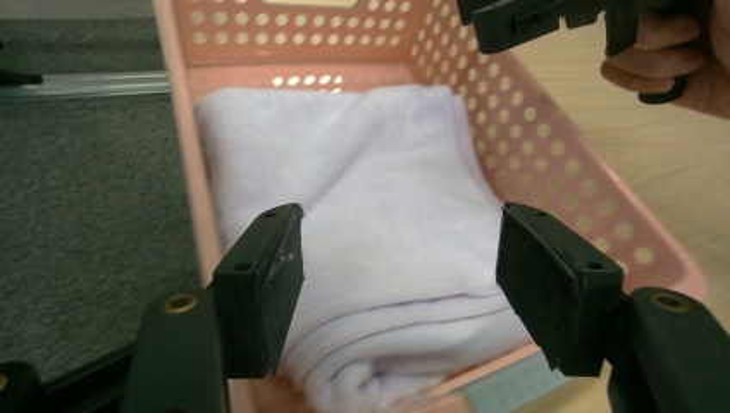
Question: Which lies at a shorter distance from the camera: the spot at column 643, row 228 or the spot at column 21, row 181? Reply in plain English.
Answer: The spot at column 643, row 228, by the look of it.

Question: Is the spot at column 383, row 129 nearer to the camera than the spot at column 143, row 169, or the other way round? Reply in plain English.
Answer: The nearer one is the spot at column 383, row 129.

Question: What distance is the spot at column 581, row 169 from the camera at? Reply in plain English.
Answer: 0.218 m, roughly.

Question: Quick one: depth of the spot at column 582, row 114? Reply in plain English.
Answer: Around 0.403 m.

